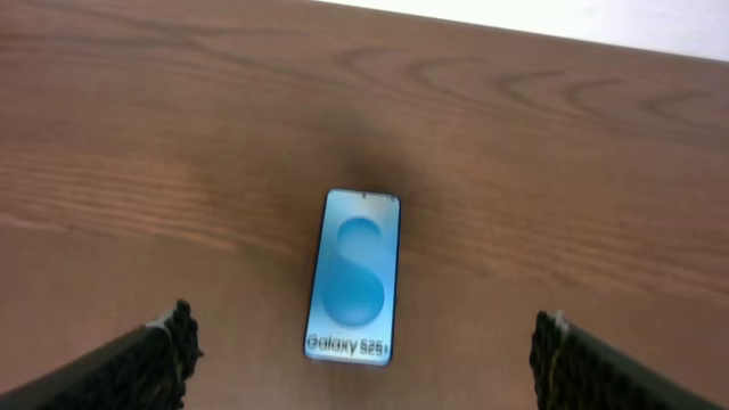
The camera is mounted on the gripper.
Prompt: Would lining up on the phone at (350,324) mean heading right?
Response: no

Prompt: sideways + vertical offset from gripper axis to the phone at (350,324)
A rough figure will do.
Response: It's 14 mm left and 157 mm down in the gripper's frame.

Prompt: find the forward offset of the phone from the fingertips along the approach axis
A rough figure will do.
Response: Around 168 mm forward.

